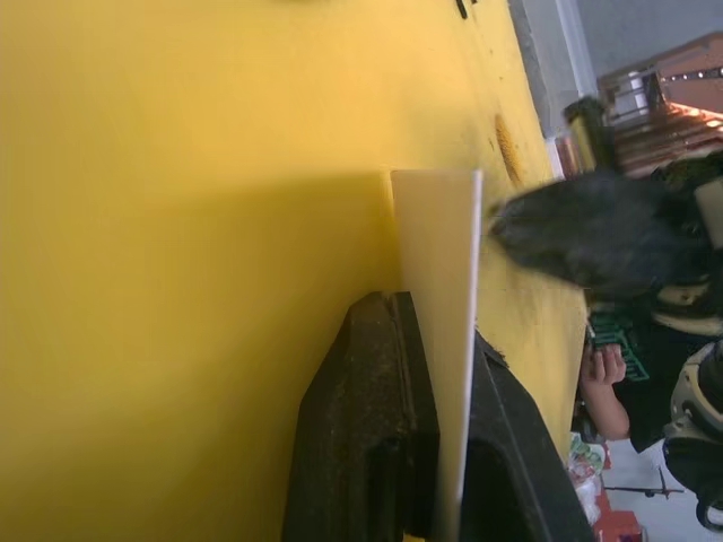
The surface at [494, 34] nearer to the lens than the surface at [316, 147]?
No.

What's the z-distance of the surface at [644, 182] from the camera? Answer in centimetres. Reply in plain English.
About 13.4 cm from the camera.

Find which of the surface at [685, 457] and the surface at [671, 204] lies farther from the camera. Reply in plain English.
The more distant is the surface at [685, 457].

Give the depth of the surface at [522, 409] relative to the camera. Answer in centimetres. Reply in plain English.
Its depth is about 6.6 cm.

